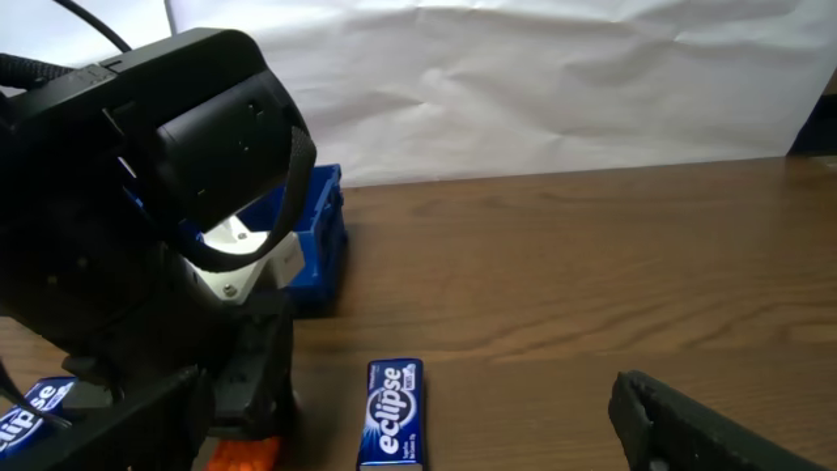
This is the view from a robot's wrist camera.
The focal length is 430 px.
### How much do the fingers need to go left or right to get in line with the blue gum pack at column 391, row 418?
left: 17 mm

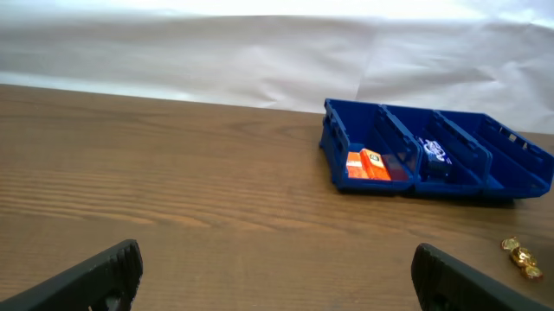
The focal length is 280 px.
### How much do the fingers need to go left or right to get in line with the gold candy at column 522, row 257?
right: 280 mm

